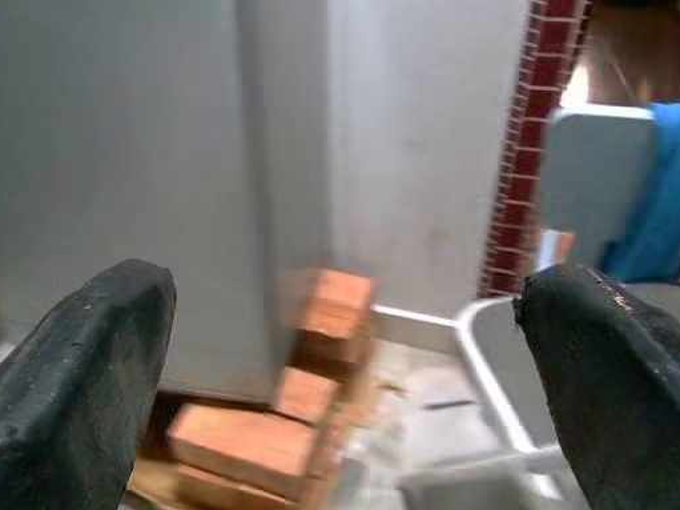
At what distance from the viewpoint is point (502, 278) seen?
40.76 inches

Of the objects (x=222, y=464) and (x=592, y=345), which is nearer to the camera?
(x=592, y=345)

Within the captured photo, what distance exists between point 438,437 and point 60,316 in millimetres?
1020

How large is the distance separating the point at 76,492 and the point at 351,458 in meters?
0.968

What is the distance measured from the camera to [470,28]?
852 millimetres

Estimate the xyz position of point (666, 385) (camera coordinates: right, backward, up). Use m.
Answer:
(0.039, -0.067, -0.016)

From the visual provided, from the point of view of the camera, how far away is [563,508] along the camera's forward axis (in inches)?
18.38

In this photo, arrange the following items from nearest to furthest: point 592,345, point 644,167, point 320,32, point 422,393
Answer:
point 592,345, point 644,167, point 320,32, point 422,393

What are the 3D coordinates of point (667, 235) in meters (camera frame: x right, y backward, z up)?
(0.406, -0.691, 0.025)

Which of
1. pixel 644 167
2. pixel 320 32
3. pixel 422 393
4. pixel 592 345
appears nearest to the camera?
pixel 592 345

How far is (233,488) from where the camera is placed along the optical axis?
799 millimetres

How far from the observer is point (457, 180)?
0.980 meters

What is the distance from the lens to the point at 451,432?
3.350ft

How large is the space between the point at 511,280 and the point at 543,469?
593mm

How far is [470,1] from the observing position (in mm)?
833

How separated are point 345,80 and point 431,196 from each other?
263mm

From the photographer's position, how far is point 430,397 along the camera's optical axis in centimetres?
108.9

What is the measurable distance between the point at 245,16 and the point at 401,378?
817 mm

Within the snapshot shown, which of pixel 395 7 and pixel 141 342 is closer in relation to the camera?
pixel 141 342

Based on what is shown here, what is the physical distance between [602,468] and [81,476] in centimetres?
7.1

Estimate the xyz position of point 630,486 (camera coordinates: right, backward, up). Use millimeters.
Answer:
(38, -74, -31)

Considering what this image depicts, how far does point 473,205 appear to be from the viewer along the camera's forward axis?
0.997 meters

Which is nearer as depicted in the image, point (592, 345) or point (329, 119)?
point (592, 345)
